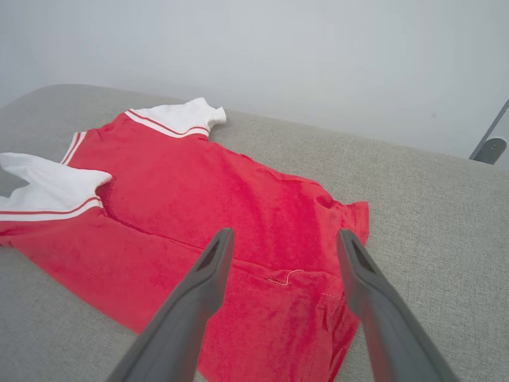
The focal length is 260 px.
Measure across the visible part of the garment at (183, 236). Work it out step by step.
Real size ≈ 21.0 cm
Edges: (131, 329), (232, 151)
Size in the image = √((232 - 131)² + (329 - 151)²) = 205 px
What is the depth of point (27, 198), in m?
0.30
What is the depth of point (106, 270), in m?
0.25
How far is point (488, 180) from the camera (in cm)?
33.6
